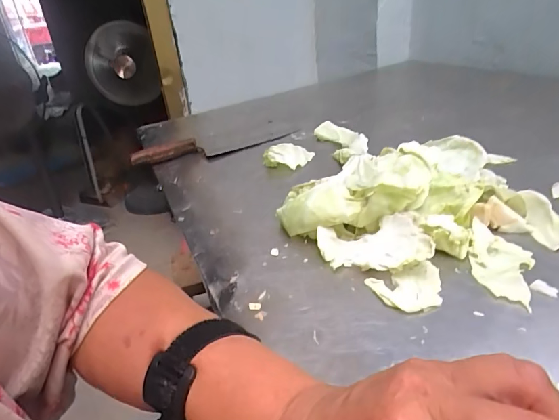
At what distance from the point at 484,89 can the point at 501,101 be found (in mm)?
46

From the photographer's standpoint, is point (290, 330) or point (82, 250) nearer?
point (82, 250)

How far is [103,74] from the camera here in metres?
2.078

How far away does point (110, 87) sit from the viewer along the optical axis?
2.093m

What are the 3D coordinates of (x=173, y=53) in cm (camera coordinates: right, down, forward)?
(-35.5, -52.5, 132.0)

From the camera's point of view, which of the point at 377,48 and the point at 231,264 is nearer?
the point at 231,264

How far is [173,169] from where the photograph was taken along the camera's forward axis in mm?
685

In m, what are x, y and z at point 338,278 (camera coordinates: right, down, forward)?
(0.054, 0.063, 0.364)

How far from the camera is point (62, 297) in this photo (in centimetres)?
24.8

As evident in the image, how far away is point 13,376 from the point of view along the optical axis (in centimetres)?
24.9

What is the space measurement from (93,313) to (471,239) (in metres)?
0.326

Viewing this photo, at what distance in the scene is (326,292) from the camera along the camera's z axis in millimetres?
347

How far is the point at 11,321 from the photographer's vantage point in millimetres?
236

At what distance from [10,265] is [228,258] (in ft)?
0.668

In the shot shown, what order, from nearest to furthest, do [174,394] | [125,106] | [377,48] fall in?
[174,394], [377,48], [125,106]

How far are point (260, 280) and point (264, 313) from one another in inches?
1.60

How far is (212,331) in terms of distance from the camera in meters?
0.250

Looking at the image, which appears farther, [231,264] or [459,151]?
[459,151]

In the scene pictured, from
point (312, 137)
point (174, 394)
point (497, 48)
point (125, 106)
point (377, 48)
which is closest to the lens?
point (174, 394)

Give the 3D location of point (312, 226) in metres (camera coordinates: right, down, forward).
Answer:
(0.035, 0.017, 0.406)

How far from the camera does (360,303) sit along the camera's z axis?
33.1 cm

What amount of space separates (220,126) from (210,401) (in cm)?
71.5

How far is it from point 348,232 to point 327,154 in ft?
0.804
